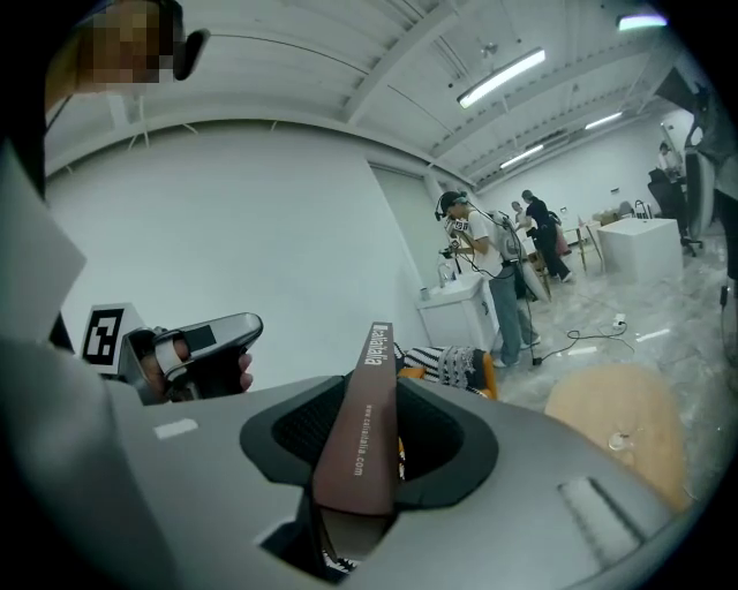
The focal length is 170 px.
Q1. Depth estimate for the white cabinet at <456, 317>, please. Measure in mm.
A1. 1278 mm

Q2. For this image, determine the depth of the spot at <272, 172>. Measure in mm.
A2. 992 mm

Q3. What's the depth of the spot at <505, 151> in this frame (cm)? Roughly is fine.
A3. 258 cm

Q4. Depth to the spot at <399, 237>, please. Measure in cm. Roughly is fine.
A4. 161 cm

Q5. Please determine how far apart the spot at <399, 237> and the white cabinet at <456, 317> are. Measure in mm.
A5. 871 mm

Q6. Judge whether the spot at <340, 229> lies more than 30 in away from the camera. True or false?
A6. true

